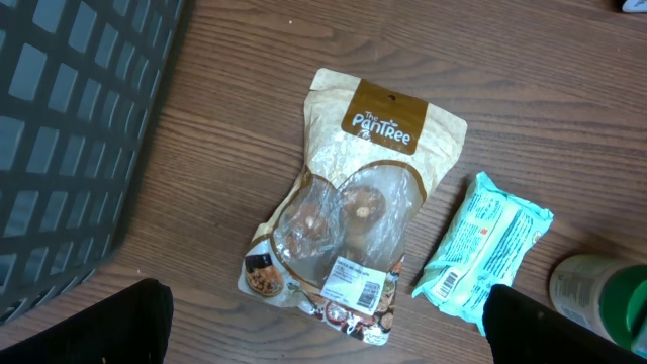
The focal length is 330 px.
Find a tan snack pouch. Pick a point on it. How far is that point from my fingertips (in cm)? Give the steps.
Where the fingertips would meet: at (321, 299), depth ≈ 9.5 cm
Tan snack pouch: at (321, 264), depth ≈ 28.3 cm
Ahead = object depth − fingertip depth = 28.3 − 9.5 = 18.8 cm
Right of the fingertips ≈ -0.1 cm
Down from the fingertips ≈ 3.6 cm
Distance = √(ahead² + right² + down²) = √(18.8² + (-0.1)² + 3.6²) = 19.1 cm
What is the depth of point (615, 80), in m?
0.32
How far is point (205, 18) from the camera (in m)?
0.33
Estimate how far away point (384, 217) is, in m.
0.28
